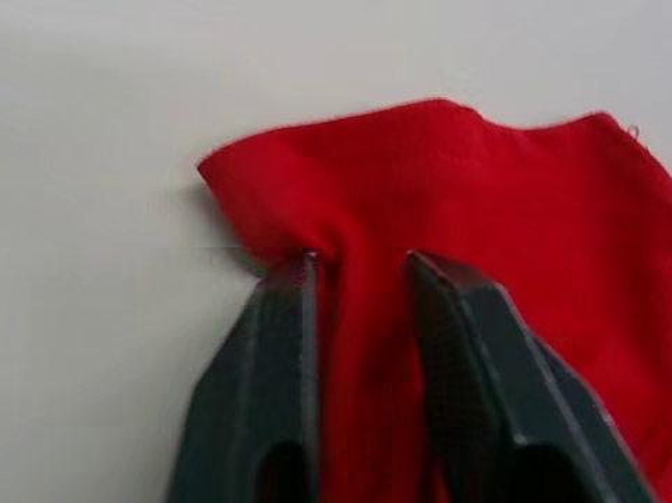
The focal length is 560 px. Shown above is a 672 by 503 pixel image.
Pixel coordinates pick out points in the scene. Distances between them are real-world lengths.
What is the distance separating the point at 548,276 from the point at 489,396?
6.2 cm

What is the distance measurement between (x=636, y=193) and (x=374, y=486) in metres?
0.088

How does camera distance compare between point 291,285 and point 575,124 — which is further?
point 575,124

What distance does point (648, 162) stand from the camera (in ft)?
0.431

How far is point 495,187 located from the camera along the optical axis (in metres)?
0.118

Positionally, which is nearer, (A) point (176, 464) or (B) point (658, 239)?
(A) point (176, 464)

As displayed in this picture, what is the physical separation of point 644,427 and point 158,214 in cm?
9.6

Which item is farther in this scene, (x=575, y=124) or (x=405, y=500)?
(x=575, y=124)

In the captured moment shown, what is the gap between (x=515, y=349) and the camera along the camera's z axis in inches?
2.61

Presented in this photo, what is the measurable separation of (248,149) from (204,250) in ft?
0.069

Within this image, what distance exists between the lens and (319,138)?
0.112 meters

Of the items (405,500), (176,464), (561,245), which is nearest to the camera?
(176,464)

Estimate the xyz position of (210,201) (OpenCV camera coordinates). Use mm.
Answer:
(-24, -9, 102)

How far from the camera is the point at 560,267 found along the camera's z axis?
11.8 centimetres

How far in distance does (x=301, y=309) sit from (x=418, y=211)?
0.156ft

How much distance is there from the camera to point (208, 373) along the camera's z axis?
65 millimetres

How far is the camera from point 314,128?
0.113m

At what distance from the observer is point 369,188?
0.107 metres

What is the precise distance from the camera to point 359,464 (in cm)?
8.8

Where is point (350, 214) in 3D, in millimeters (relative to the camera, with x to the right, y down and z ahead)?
(3, -7, 105)

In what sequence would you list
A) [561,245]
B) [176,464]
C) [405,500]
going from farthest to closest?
[561,245], [405,500], [176,464]

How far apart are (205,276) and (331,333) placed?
0.025 meters

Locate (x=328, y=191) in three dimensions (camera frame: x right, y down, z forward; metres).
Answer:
(-0.002, -0.011, 0.105)
